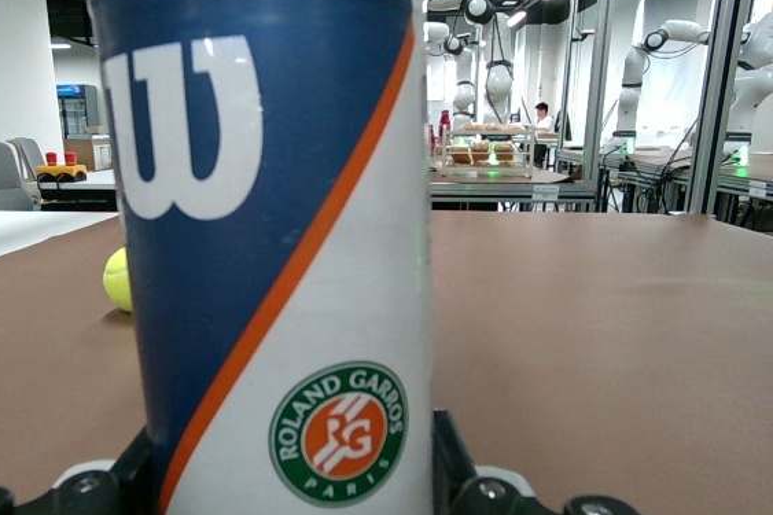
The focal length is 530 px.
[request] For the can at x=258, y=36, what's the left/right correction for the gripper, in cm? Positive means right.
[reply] -0.3
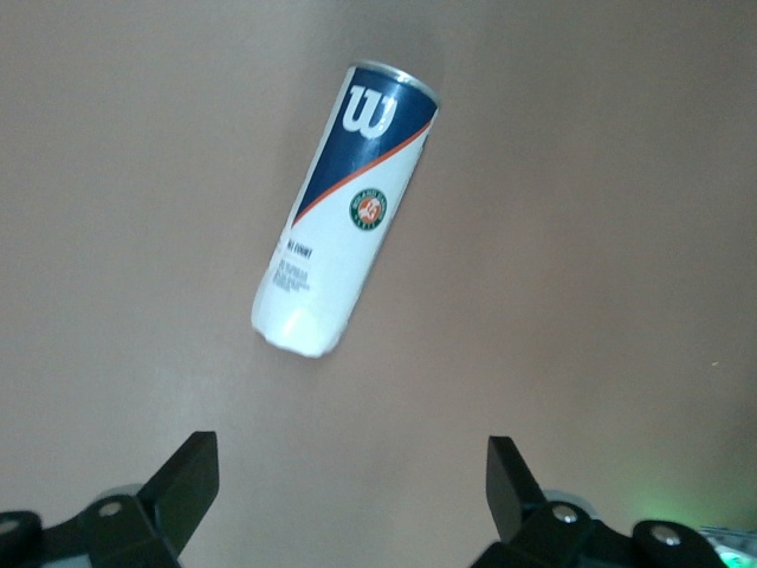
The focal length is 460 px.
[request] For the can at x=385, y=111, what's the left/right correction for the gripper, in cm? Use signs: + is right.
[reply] +1.2
